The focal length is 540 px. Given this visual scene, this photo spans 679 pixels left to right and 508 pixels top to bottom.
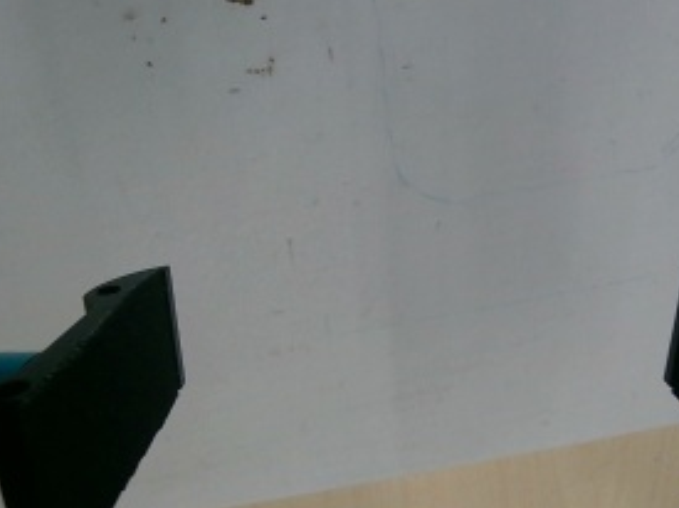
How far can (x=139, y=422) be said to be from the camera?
8.8cm

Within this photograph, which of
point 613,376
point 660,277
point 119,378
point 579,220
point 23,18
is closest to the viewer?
point 119,378

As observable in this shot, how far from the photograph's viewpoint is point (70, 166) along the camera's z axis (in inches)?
10.94

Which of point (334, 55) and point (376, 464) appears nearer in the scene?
point (334, 55)

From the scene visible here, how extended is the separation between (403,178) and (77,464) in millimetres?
243

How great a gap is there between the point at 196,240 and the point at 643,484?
1.341 ft

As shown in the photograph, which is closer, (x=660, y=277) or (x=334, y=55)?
(x=334, y=55)

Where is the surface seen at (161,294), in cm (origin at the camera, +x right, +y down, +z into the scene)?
(-3.2, 0.7, 9.9)

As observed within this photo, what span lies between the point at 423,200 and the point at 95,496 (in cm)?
24.7

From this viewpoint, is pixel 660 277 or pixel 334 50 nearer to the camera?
pixel 334 50

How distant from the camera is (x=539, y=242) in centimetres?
31.6

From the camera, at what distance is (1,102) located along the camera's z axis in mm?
265

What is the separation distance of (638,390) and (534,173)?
0.608ft

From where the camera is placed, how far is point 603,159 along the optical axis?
30.0 centimetres

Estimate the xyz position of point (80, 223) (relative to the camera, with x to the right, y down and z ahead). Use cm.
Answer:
(-13.6, -1.6, 28.9)

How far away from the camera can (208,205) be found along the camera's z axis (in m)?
0.291

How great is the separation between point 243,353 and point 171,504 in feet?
0.421

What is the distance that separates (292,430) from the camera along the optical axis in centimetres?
35.1

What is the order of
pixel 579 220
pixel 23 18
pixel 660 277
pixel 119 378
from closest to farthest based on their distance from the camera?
pixel 119 378 < pixel 23 18 < pixel 579 220 < pixel 660 277

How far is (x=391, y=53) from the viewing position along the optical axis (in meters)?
0.270

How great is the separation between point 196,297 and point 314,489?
0.165 meters

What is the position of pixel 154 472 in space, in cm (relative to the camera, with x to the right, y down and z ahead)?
(-12.0, 14.2, 35.4)

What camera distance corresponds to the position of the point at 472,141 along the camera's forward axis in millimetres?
289
